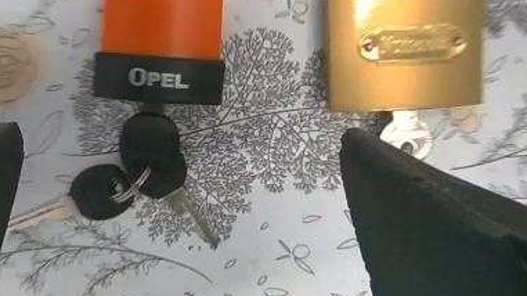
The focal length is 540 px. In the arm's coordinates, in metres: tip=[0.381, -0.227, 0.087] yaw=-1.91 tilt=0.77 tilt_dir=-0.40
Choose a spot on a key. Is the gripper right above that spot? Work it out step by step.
Key: at (405, 132)
Where the gripper would land: (173, 108)
Error right in the image ≈ 0.092 m
Error up in the image ≈ -0.012 m
Image right, in the arm's axes = (cos(yaw), sin(yaw)) = (cos(-1.91), sin(-1.91)) = (-0.333, -0.943)
Image up, in the arm's axes = (-sin(yaw), cos(yaw)) = (0.943, -0.333)
Move = error right × image right + error up × image up = 0.092 × (-0.333, -0.943) + (-0.012) × (0.943, -0.333) = (-0.042, -0.083) m
New position = tip + move = (0.381, -0.227) + (-0.042, -0.083) = (0.339, -0.310) m
Length of the move = √((-0.042)² + (-0.083)²) = 0.093 m
Lined up (within 0.02 m)? 0.093 ≥ 0.02, so no
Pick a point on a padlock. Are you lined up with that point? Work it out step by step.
Padlock: at (405, 44)
Where the gripper would land: (173, 108)
Error right in the image ≈ 0.083 m
Error up in the image ≈ 0.024 m
Image right, in the arm's axes = (cos(yaw), sin(yaw)) = (cos(-1.91), sin(-1.91)) = (-0.333, -0.943)
Image up, in the arm's axes = (-sin(yaw), cos(yaw)) = (0.943, -0.333)
Move = error right × image right + error up × image up = 0.083 × (-0.333, -0.943) + 0.024 × (0.943, -0.333) = (-0.005, -0.086) m
New position = tip + move = (0.381, -0.227) + (-0.005, -0.086) = (0.376, -0.313) m
Length of the move = √((-0.005)² + (-0.086)²) = 0.086 m
Lined up (within 0.02 m)? 0.086 ≥ 0.02, so no
